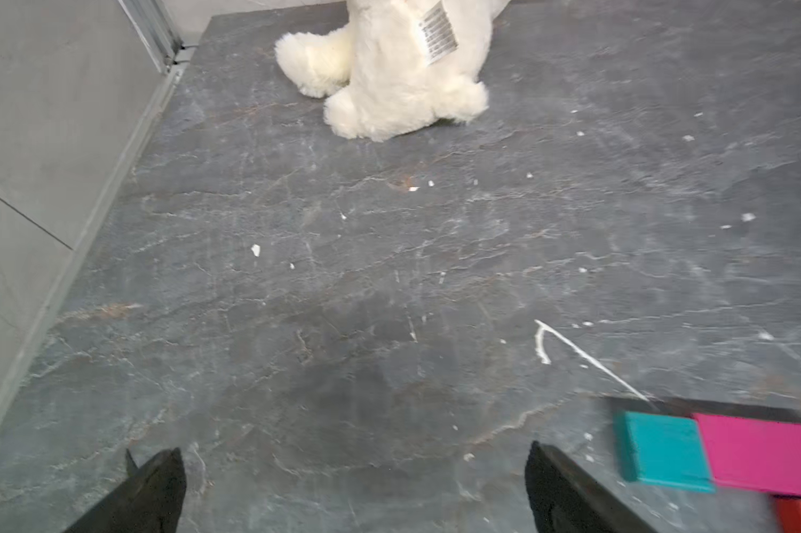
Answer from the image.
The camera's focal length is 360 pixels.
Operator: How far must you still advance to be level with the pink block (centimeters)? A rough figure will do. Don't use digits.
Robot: four centimetres
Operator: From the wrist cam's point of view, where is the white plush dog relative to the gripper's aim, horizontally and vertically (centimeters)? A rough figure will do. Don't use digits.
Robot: right by one centimetre, then up by ten centimetres
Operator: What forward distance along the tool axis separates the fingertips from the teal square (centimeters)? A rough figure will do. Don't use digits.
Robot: five centimetres
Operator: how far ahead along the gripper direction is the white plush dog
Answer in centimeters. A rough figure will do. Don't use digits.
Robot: twenty-three centimetres
